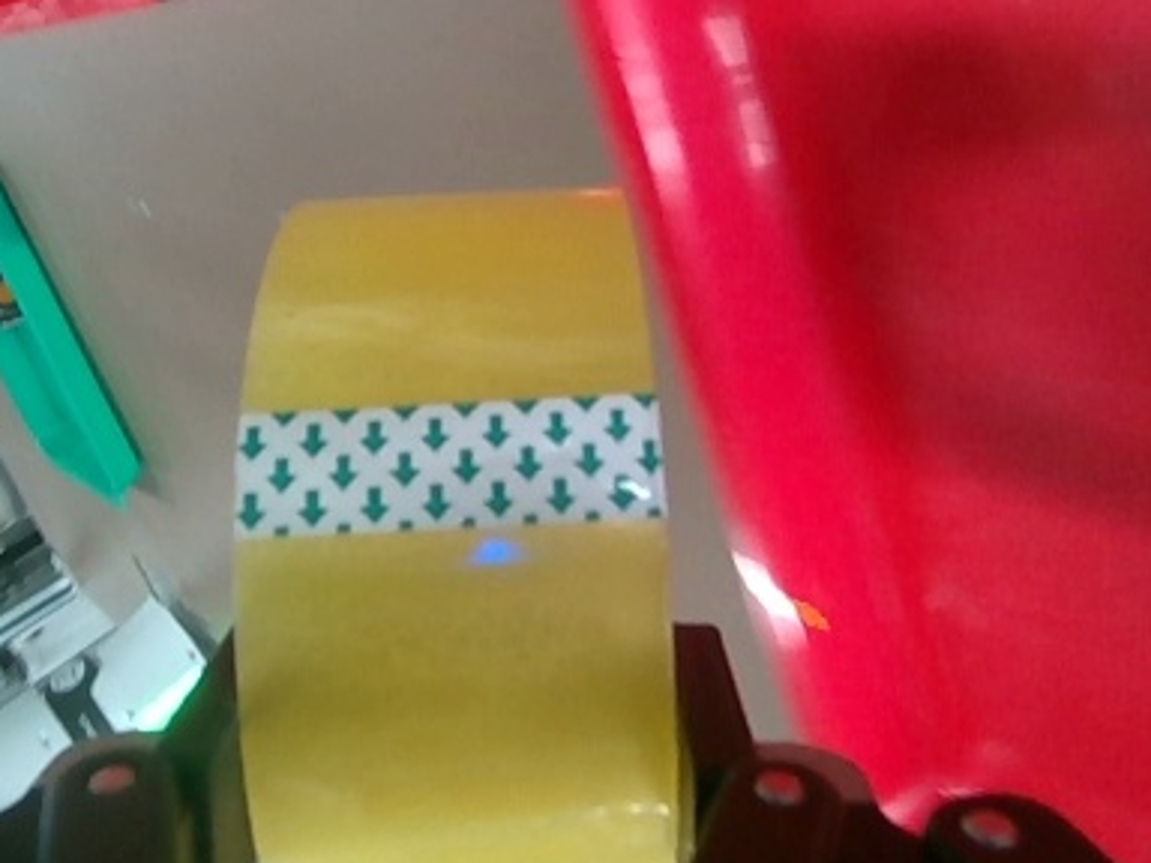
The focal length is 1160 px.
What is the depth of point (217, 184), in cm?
58.2
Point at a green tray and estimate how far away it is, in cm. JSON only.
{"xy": [91, 456], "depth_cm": 104.1}
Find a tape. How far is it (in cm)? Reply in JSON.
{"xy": [451, 531], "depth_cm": 13.6}
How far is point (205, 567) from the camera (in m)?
1.024
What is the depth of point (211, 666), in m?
0.141
